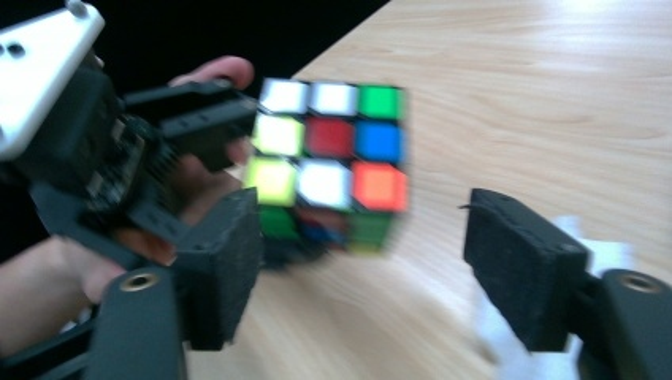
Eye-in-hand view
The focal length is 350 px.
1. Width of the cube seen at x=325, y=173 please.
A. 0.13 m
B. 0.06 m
B
